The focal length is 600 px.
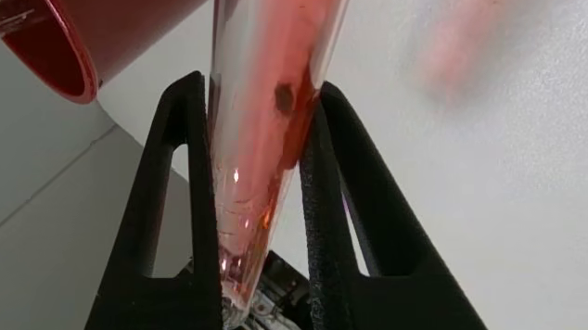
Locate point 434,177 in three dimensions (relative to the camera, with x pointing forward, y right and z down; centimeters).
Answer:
(25.6, 5.6, 0.4)

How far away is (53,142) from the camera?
20.26 inches

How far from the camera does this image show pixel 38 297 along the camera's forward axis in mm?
622

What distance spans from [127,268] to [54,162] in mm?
490

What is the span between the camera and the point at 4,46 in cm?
41.3

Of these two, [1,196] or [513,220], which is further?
[1,196]

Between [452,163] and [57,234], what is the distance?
46.7 centimetres

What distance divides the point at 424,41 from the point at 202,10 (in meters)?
0.13

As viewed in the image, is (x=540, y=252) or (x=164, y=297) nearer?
(x=164, y=297)

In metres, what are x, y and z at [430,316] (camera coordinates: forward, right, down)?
(0.080, 0.017, 0.019)

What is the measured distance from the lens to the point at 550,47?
17.3 cm

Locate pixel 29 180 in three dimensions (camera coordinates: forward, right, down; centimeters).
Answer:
(51.7, -24.0, 1.5)

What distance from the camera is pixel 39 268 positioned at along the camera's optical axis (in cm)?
59.9

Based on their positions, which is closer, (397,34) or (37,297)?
(397,34)

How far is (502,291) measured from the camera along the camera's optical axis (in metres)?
0.28

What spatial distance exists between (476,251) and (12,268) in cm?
45.8

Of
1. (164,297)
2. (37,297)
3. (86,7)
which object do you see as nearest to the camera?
(164,297)

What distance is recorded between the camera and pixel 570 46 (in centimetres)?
16.9

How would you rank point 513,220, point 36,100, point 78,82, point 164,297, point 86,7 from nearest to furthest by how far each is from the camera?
point 164,297
point 86,7
point 78,82
point 513,220
point 36,100

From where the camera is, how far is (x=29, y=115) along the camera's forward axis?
0.47 metres

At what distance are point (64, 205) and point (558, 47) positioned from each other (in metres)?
0.51

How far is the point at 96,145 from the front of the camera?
1.873 ft

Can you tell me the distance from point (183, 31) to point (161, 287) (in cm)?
25.8
